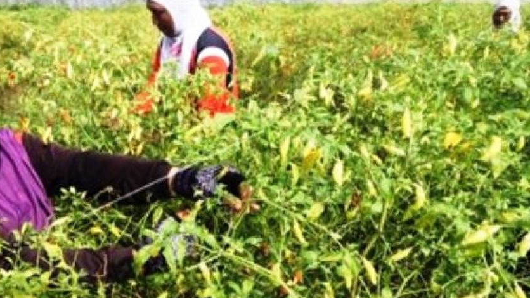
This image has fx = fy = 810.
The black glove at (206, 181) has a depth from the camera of 1.38 metres.
